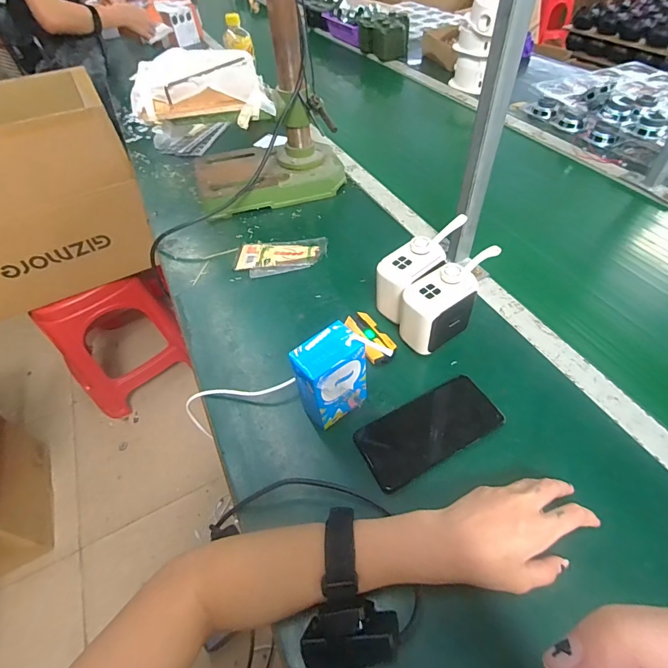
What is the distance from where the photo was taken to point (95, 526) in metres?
1.190

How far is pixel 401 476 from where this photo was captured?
39.1 centimetres

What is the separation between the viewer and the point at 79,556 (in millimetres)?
1131

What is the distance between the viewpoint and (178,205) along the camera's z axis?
784 millimetres

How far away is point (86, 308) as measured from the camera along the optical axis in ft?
3.797

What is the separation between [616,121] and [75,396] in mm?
1839

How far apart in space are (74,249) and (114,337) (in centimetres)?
72.1

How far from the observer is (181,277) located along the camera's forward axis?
0.622 metres

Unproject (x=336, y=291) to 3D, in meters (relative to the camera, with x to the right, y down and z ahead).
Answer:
(0.006, -0.064, 0.575)

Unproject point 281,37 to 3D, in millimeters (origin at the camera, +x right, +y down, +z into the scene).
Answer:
(-82, -480, 613)

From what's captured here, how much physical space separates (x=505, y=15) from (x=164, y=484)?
1.360m

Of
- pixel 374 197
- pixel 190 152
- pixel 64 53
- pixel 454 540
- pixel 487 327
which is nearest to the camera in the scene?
pixel 454 540

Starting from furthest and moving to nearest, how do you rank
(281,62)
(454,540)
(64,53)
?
(64,53) → (281,62) → (454,540)

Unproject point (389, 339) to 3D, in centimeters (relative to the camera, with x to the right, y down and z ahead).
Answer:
(7.3, 0.6, 48.7)

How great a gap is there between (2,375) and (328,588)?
1.931 meters

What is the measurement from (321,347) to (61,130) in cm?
89.5

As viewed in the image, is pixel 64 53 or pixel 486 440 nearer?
pixel 486 440

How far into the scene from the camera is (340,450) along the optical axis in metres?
0.415

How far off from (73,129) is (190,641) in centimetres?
101.7

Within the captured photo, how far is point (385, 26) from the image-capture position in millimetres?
1189

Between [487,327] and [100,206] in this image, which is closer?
[487,327]

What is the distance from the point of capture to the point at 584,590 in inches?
12.77
